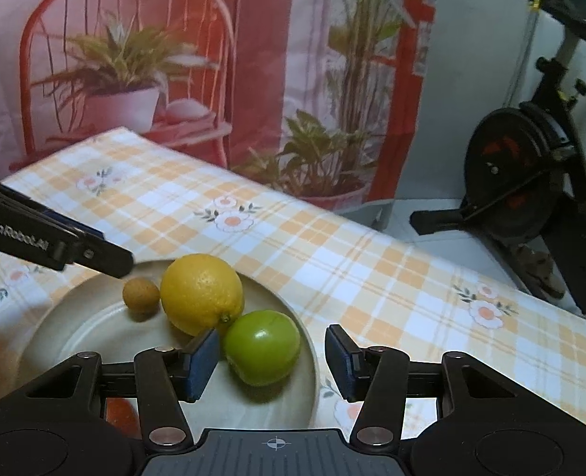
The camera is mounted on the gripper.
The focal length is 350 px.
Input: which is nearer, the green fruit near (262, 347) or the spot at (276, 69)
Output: The green fruit near (262, 347) is closer.
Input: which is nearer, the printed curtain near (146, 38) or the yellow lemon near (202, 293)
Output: The yellow lemon is closer.
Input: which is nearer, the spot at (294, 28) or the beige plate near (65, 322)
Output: The beige plate near (65, 322) is closer.
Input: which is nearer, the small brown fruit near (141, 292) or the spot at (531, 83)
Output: The small brown fruit near (141, 292) is closer.
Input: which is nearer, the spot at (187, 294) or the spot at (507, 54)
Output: The spot at (187, 294) is closer.
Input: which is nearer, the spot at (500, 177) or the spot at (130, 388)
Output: The spot at (130, 388) is closer.
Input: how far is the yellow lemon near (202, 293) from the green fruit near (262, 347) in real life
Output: ~50 millimeters
